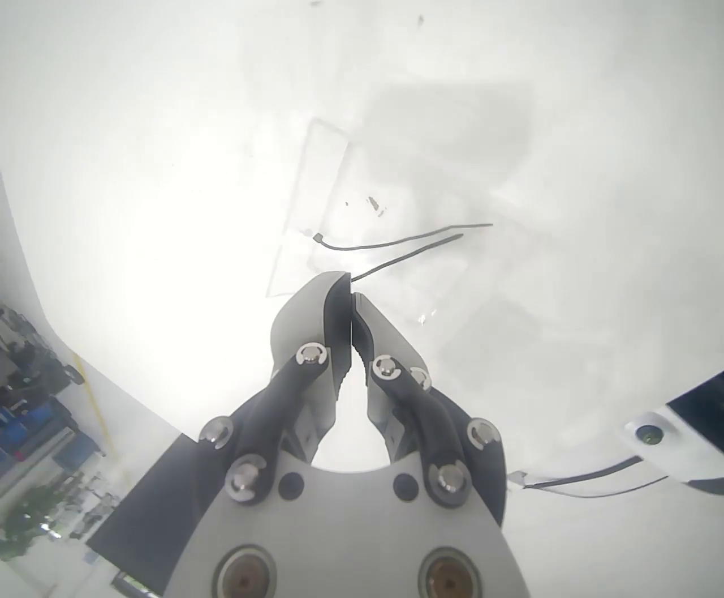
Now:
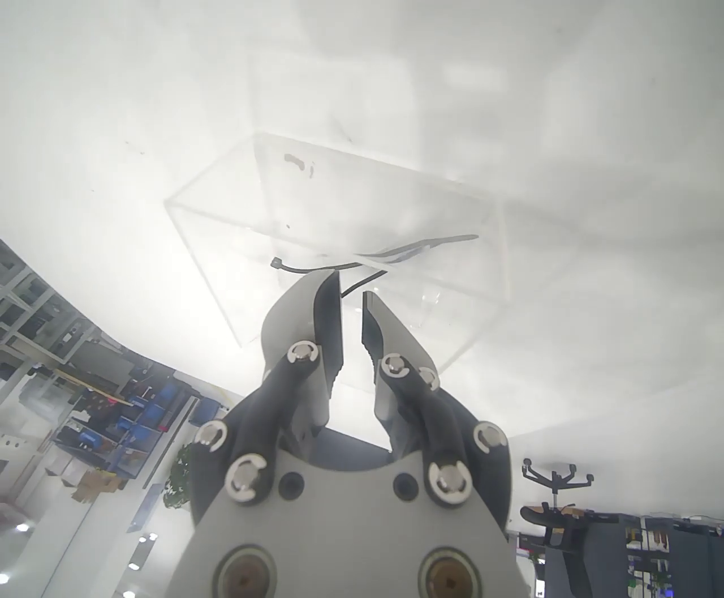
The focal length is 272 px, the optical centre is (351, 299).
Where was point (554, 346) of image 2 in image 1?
[508, 389]
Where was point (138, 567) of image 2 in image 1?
out of view
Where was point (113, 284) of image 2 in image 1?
[111, 255]
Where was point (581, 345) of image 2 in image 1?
[527, 390]
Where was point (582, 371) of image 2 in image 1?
[523, 417]
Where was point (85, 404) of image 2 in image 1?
out of view
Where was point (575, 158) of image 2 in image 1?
[543, 250]
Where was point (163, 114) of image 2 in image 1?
[294, 141]
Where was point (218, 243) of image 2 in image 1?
[269, 244]
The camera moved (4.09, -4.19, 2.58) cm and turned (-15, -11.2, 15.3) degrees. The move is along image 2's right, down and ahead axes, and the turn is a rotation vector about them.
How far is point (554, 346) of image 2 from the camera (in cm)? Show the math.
In image 1: (508, 389)
Lens distortion: small
Corrected for the turn = (508, 389) rotated by (15, 11.2, -15.3) degrees = (593, 266)
Disparity in y = 266 - 346 = -80 px
Pixels from centre = 266 - 299 = -33 px
Depth = (focal length * move down - pixels from centre * move ahead) / disparity = (272 * (-4.19) - (-33) * 2.58) / (-80) = (-1139.68 - (-85.14)) / (-80) = -1054.54 / (-80) = 13.2 cm
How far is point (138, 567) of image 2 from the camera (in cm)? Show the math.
In image 1: out of view, so can't triangulate
Depth ≈ 371.9 cm
